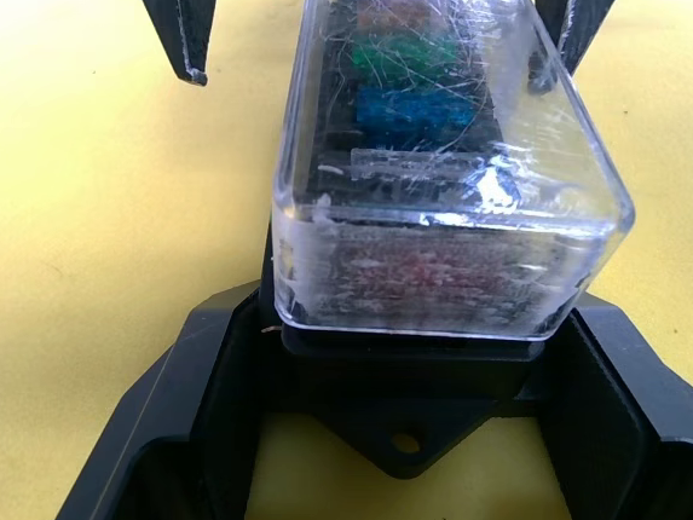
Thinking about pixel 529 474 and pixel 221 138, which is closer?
pixel 529 474

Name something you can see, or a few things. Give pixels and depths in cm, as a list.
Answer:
- small black plastic fuse box [400,391]: 7.2 cm

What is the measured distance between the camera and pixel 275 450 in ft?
0.271

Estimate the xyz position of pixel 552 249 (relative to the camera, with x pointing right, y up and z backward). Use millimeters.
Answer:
(24, 1, -54)

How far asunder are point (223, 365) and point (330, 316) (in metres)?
0.016

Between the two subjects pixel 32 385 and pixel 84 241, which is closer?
pixel 32 385

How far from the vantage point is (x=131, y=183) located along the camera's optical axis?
123 millimetres

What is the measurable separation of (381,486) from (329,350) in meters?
0.031

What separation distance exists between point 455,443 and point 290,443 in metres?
0.029

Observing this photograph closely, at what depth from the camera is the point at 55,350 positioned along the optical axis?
94 millimetres

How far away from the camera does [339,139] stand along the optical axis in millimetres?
62

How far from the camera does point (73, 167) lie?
0.127 metres

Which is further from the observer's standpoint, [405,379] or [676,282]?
[676,282]

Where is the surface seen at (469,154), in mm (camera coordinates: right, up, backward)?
(16, 14, -61)

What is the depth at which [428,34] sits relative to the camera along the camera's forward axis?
83 millimetres

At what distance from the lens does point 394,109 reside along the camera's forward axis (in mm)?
71

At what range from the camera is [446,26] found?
3.30 inches

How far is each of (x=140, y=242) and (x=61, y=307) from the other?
2.2 cm
